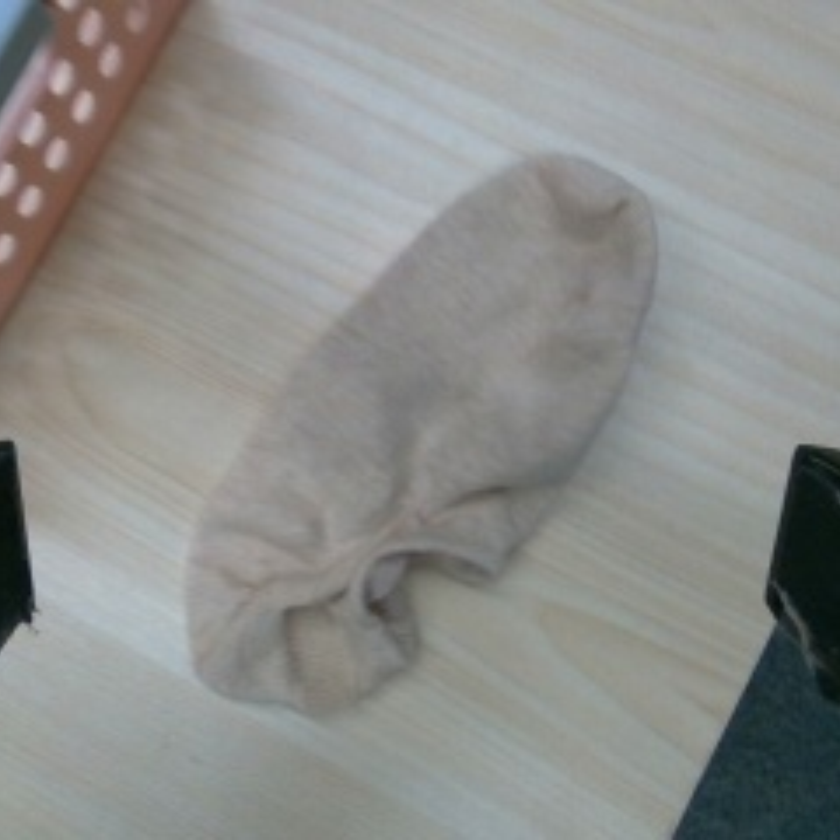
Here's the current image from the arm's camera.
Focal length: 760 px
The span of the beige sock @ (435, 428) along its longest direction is 6.9 inches.
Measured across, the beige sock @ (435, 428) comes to 3.2 inches.
